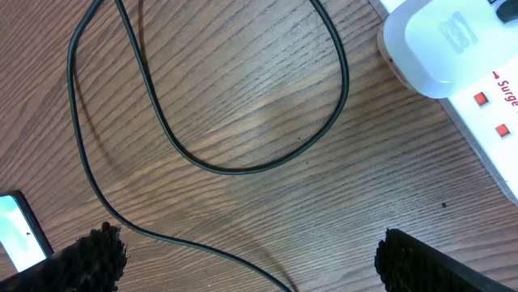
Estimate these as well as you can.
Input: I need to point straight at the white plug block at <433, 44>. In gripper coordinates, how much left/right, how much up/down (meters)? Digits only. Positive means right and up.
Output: [+0.078, +0.064]
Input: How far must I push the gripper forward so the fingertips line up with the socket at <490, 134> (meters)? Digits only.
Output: 0.068
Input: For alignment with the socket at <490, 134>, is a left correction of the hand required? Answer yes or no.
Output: no
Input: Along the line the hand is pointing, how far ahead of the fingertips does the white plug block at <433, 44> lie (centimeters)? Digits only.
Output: 5.3
